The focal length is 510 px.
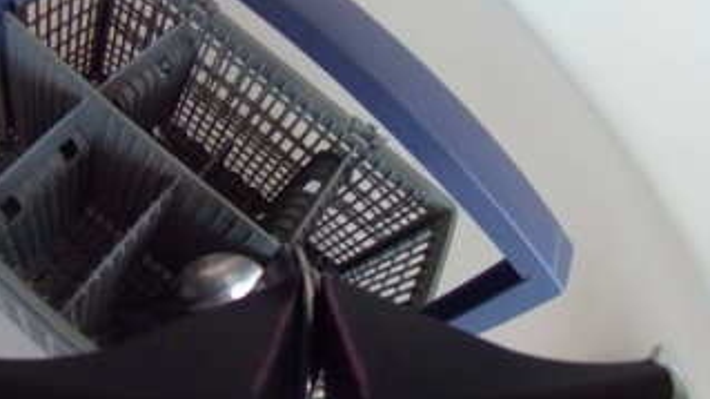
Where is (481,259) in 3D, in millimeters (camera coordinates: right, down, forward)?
(104, 50, 406)

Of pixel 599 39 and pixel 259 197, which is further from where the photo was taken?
pixel 599 39

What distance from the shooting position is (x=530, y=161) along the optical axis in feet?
1.625

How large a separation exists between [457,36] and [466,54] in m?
0.024

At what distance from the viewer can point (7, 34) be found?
17.1cm

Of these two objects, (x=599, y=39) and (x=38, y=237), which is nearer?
(x=38, y=237)

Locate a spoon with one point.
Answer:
(221,279)

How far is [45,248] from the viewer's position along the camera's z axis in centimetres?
22.1

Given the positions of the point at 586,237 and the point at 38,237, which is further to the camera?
the point at 586,237

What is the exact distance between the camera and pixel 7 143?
23.7 centimetres

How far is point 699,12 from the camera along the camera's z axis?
1.562 ft

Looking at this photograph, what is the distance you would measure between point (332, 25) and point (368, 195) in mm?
155

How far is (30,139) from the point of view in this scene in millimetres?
232

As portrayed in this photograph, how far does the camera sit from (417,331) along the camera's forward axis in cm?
7.0

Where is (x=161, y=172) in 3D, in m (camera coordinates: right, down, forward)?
(-0.075, -0.010, 0.186)

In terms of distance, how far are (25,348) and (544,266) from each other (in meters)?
0.250

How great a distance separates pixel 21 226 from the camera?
17.4 centimetres

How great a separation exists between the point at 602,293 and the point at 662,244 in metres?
0.196
